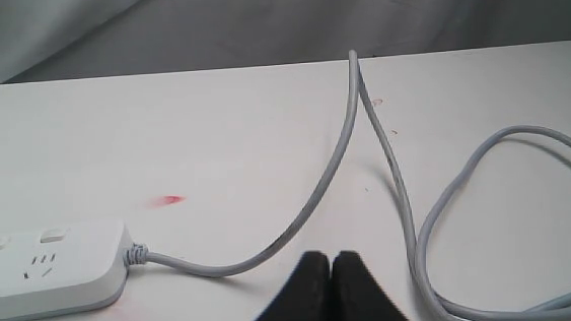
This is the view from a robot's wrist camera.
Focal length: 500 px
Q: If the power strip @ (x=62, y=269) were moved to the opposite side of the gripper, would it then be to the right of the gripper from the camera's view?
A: yes
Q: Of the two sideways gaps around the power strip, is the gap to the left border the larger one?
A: no
